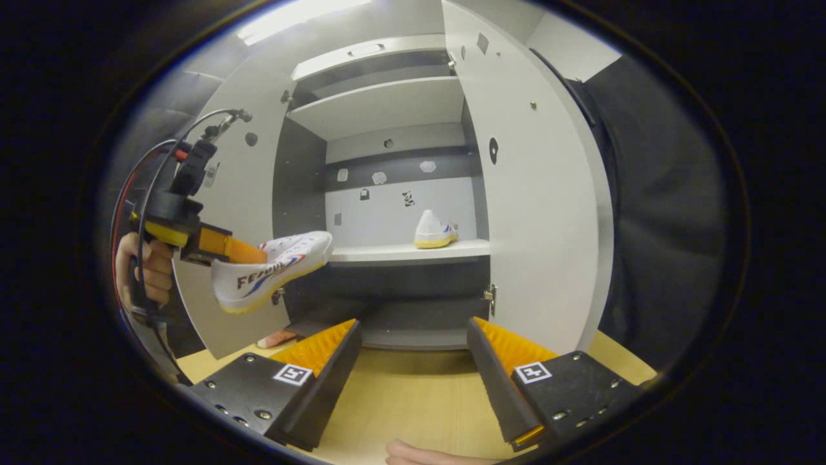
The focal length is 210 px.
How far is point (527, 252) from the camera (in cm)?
19.0
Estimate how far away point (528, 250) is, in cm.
18.6
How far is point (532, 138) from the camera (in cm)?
14.1
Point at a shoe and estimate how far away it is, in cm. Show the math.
Location: (437, 233)
Edges: (418, 226), (452, 241)
Size in pixels = √((452 - 418)² + (241 - 226)²) = 37 px
Physical size ≈ 7.2 cm
Depth = focal length · physical size / size in pixels = 210 · 7.2 / 37 = 40.9 cm
